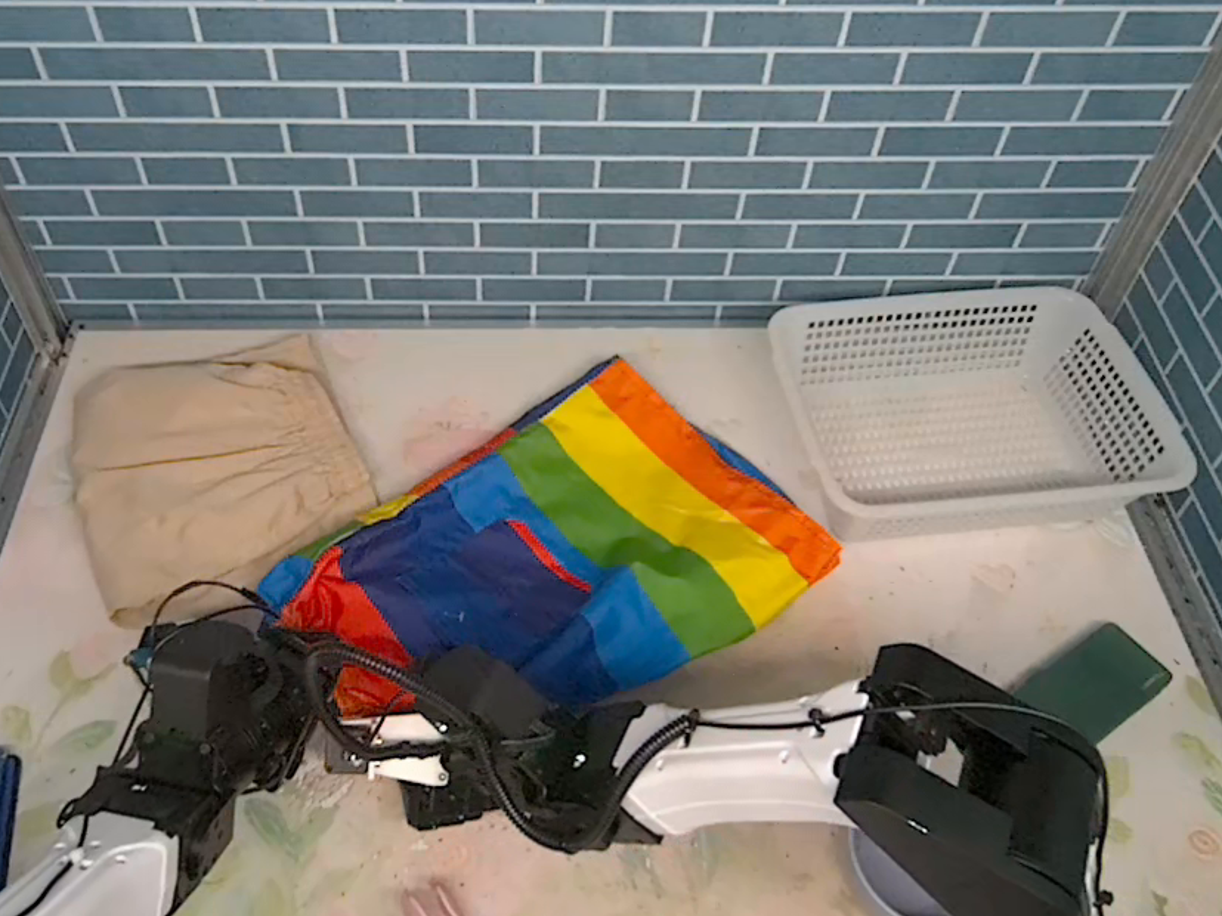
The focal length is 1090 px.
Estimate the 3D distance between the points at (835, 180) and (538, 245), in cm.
31.9
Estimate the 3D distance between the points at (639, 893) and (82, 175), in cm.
87.8
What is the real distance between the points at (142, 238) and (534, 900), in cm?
78.7
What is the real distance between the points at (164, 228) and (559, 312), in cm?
44.8
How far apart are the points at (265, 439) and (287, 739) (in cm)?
37.4
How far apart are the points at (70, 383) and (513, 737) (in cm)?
74.9
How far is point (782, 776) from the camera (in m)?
0.551
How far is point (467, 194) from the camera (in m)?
1.141
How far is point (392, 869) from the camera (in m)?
0.860
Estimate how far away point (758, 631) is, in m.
0.974
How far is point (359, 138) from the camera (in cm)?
108.2
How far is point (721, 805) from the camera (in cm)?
61.0
